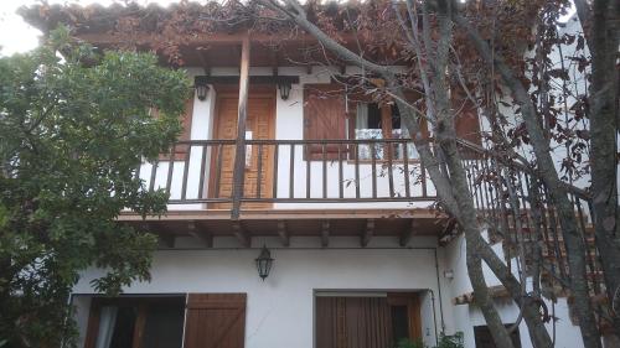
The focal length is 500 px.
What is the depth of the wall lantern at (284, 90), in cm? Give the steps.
Opposite edges: (284, 81), (284, 100)
Real size ≈ 29.7 cm
Size in pixels = 100 − 81 = 19 px
Depth = focal length × real size ÷ size in pixels = 500 × 29.7 ÷ 19 = 781.6 cm
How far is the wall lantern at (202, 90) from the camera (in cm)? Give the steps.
Opposite edges: (198, 76), (202, 100)
Real size ≈ 39.6 cm
Size in pixels = √((202 − 198)² + (100 − 76)²) = 24 px
Depth = focal length × real size ÷ size in pixels = 500 × 39.6 ÷ 24 = 825.0 cm
